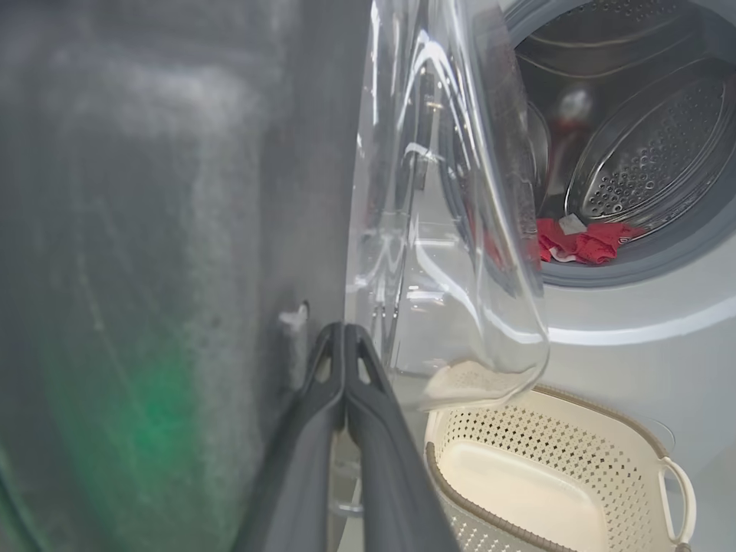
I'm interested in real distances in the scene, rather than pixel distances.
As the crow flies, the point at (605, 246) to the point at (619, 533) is 14.6 inches.
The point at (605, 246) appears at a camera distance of 19.4 inches.
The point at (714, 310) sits 17.2 inches from the camera.
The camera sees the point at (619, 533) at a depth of 18.9 inches.
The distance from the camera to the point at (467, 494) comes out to 21.1 inches.
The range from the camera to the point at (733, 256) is 16.3 inches.
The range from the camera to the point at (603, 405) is 20.8 inches.
